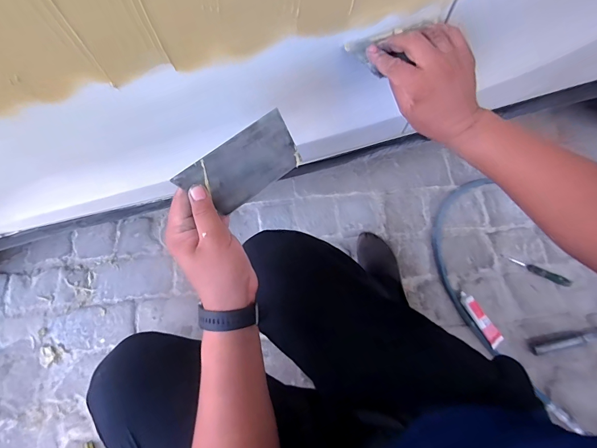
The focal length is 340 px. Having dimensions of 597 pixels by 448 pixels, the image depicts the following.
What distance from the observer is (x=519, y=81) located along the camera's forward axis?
144.0 centimetres

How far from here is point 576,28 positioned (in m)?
1.14

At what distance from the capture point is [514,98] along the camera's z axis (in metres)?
1.51

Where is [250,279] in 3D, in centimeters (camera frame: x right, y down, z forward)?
(-5.3, 5.9, 36.7)

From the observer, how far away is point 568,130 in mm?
1092

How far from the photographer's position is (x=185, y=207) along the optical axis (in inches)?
13.74

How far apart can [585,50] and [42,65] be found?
1574 mm

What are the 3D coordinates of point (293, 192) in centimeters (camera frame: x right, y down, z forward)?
(-1.8, -9.8, 103.1)

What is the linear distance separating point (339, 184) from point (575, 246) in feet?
2.27

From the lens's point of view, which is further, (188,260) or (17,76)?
(17,76)

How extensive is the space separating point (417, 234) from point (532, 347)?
1.245 ft

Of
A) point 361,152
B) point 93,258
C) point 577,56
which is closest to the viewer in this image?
point 361,152

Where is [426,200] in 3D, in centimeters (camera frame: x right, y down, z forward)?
(38.0, -7.3, 101.9)

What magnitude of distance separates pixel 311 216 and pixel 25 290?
86.8cm

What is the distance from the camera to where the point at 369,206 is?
3.336 feet

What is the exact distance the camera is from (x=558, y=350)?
2.802ft

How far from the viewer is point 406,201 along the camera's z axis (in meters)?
1.02

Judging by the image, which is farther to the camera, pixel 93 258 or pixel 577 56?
pixel 577 56

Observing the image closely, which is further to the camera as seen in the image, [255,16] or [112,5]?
[255,16]

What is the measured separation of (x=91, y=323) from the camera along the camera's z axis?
0.93 m

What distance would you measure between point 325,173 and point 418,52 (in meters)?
0.67

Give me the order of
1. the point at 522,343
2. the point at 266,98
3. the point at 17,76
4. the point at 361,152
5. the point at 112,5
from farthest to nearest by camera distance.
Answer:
the point at 522,343 > the point at 361,152 > the point at 266,98 > the point at 17,76 > the point at 112,5

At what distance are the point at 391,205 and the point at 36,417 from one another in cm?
110.5
